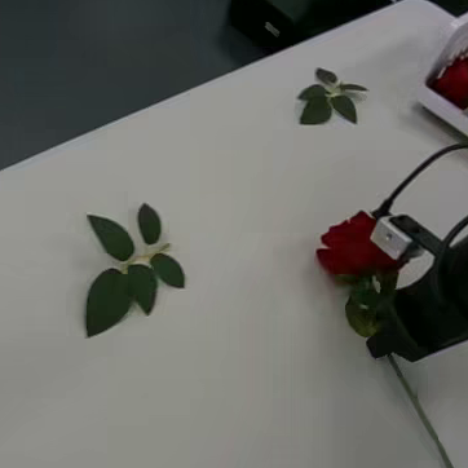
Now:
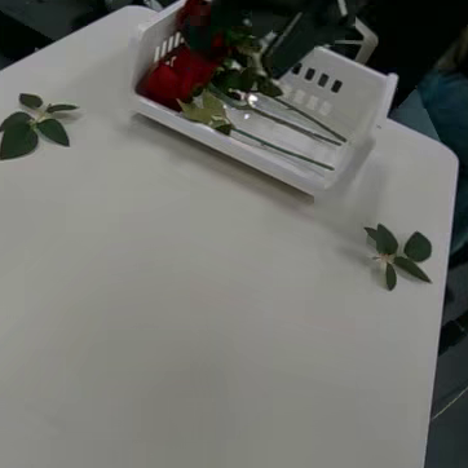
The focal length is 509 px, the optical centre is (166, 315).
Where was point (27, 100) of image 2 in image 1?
[323, 75]
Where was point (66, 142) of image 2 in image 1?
[354, 120]
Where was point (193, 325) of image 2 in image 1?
hidden
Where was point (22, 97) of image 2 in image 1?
[319, 72]
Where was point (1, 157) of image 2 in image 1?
[301, 121]
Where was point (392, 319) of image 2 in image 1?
out of view
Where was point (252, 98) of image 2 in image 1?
out of view
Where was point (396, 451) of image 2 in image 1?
out of view
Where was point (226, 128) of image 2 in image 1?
out of view
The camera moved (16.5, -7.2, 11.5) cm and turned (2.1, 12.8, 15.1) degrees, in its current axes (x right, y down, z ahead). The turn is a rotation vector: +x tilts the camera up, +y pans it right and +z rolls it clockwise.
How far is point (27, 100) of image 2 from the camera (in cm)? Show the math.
Same point in image 1: (323, 75)
Lens distortion: small
With the camera's turn undone = (323, 75) rotated by (-2.1, -12.8, -15.1) degrees = (143, 87)
Parallax in x = 143 - 27 = 116 px
Pixels from centre = 143 - 166 = -23 px
Depth = (focal length * move right - pixels from centre * move ahead) / parallax = (509 * 16.5 - (-23) * 11.5) / 116 = (8398.5 - (-264.5)) / 116 = 8663 / 116 = 74.7 cm
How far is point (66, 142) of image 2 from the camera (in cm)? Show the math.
Same point in image 1: (354, 120)
Lens distortion: small
With the camera's turn undone = (354, 120) rotated by (-2.1, -12.8, -15.1) degrees = (182, 124)
Parallax in x = 182 - 66 = 116 px
Pixels from centre = 182 - 166 = 16 px
Depth = (focal length * move right - pixels from centre * move ahead) / parallax = (509 * 16.5 - 16 * 11.5) / 116 = (8398.5 - 184) / 116 = 8214.5 / 116 = 70.8 cm
